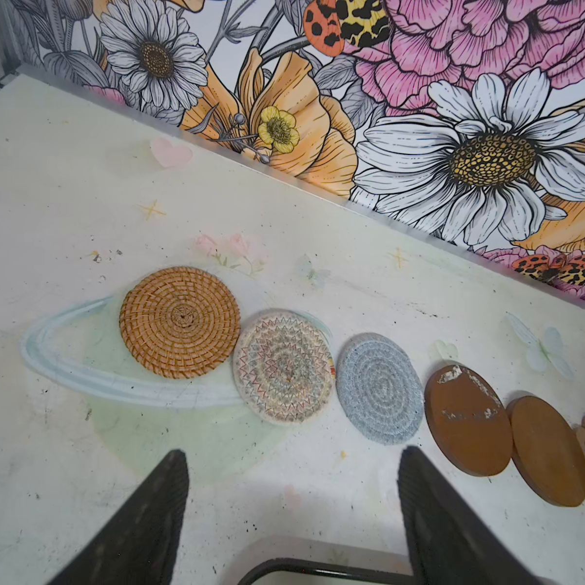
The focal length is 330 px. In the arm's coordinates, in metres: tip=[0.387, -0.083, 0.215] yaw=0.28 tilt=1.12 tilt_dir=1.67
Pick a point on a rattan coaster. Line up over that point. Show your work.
Rattan coaster: pixel (179, 315)
Spot straight below the gripper: (199, 510)
Error right in the picture ≈ -0.043 m
Error up in the picture ≈ 0.144 m
Picture right, in the arm's axes = (cos(yaw), sin(yaw)) = (cos(0.28), sin(0.28)) = (0.961, 0.276)
Picture up, in the arm's axes = (-sin(yaw), cos(yaw)) = (-0.276, 0.961)
Move = error right · picture right + error up · picture up = -0.043 · (0.961, 0.276) + 0.144 · (-0.276, 0.961) = (-0.081, 0.127) m
Goal = tip + move = (0.387, -0.083) + (-0.081, 0.127) = (0.306, 0.044) m
Distance to move = √((-0.081)² + 0.127²) = 0.151 m
Lined up before moving (within 0.02 m)? 0.151 ≥ 0.02, so no
